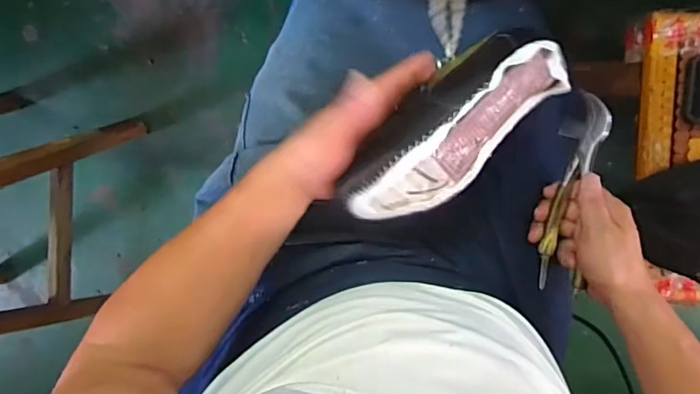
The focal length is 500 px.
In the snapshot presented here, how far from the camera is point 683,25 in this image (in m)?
0.553

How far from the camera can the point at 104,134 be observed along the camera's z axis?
957 mm

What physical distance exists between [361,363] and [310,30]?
0.351 metres

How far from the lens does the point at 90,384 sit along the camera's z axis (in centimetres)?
36.2

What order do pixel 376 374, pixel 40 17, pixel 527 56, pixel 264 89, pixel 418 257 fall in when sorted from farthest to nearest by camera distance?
pixel 40 17, pixel 264 89, pixel 418 257, pixel 527 56, pixel 376 374

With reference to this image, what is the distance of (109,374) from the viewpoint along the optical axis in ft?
1.214

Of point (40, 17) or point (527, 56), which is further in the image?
point (40, 17)

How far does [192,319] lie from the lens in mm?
401

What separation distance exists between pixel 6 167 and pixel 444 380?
2.334 feet

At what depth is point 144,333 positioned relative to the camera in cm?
38.4

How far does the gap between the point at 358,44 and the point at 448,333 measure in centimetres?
32.4

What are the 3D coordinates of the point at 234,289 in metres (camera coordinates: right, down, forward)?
(-0.097, 0.078, 0.430)

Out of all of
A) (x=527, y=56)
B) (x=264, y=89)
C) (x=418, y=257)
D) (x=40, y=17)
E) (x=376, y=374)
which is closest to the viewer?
(x=376, y=374)

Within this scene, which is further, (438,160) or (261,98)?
(261,98)

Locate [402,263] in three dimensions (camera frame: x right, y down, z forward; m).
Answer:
(0.052, 0.065, 0.489)

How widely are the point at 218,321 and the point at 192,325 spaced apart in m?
0.027

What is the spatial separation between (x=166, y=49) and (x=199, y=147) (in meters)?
0.215

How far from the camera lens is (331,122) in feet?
1.258

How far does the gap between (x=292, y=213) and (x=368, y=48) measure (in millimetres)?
209

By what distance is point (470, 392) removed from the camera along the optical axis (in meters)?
0.332

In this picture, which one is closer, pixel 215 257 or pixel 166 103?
pixel 215 257

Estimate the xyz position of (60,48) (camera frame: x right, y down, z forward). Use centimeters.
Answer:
(-59.6, -30.8, 105.7)

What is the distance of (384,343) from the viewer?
35.6 cm
